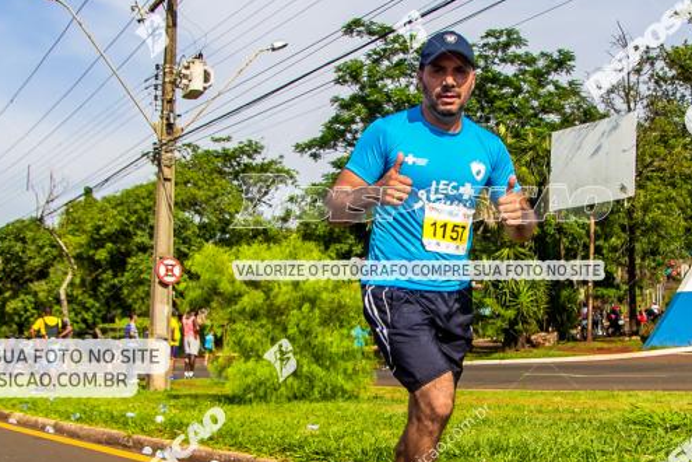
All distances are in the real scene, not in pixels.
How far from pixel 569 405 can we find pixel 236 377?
4341mm

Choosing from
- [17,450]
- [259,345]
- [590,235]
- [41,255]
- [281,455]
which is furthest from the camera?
[41,255]

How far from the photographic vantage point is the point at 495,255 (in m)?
29.2

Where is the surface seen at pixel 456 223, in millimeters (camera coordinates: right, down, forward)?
(490, -34, 3859)

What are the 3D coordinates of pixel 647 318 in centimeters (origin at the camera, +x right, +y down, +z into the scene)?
(1547, 447, 4369)

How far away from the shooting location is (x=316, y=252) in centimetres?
1219

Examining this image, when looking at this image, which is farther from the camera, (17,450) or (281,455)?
(17,450)

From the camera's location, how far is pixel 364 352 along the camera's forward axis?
1213cm

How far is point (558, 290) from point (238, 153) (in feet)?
105

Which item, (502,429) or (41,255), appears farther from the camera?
(41,255)

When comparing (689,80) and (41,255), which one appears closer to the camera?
(689,80)

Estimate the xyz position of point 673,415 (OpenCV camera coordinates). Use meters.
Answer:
(2.69, 1.51, 6.97)

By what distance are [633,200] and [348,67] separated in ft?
44.1

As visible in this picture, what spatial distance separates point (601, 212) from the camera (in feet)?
22.0

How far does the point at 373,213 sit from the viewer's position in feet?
12.4

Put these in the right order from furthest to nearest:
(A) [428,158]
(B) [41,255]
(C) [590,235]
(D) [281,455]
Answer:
1. (B) [41,255]
2. (C) [590,235]
3. (D) [281,455]
4. (A) [428,158]

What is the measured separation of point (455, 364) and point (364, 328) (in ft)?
27.5

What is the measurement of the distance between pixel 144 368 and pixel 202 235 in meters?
33.2

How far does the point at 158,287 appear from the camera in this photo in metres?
16.7

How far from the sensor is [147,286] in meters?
46.8

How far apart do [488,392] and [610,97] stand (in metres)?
21.2

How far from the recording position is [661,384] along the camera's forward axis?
526 inches

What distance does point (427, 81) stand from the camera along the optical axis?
3866 mm
